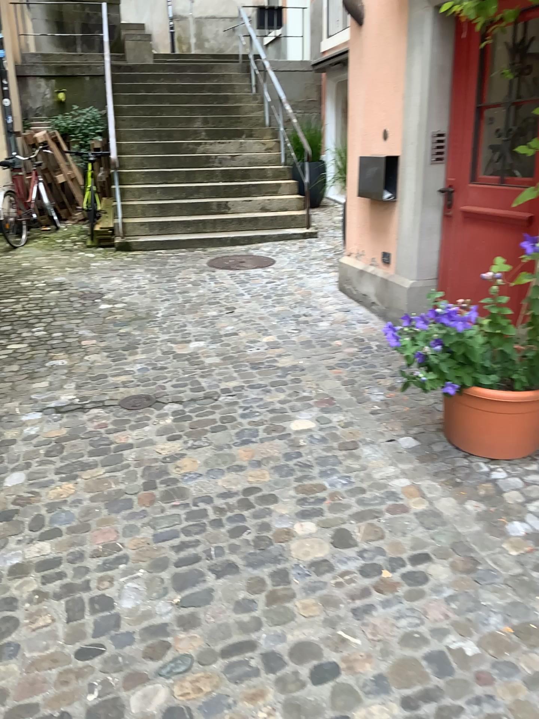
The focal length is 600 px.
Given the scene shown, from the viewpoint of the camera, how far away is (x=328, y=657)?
175 centimetres

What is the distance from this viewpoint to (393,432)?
2867 millimetres

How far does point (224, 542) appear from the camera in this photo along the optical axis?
2.20 meters

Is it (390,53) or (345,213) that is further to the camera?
(345,213)

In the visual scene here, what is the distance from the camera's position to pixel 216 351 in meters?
3.84

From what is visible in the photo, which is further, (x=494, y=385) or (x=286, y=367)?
(x=286, y=367)

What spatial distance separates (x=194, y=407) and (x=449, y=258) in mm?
1905

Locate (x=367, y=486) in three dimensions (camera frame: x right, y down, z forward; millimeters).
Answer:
(415, 560, 2492)

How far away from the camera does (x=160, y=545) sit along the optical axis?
220 cm

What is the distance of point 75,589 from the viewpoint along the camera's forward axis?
2016 millimetres

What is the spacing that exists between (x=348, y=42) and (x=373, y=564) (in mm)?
3664

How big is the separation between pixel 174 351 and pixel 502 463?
2.11 m

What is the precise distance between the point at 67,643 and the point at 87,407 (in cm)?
151

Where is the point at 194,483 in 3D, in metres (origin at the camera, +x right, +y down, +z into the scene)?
(-0.32, 0.56, 2.54)

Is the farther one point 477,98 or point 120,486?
point 477,98

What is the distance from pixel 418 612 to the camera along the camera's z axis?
1.88 meters

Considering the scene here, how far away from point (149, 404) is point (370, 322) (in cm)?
181

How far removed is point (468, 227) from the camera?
3.60 m

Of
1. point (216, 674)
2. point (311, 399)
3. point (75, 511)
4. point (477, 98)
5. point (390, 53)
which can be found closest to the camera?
point (216, 674)

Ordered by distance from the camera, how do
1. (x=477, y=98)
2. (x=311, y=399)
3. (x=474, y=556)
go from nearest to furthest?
(x=474, y=556) < (x=311, y=399) < (x=477, y=98)

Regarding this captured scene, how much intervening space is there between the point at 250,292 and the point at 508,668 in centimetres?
366

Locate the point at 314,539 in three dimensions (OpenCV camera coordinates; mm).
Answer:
(170, 692, 2203)

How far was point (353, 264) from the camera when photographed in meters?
4.68
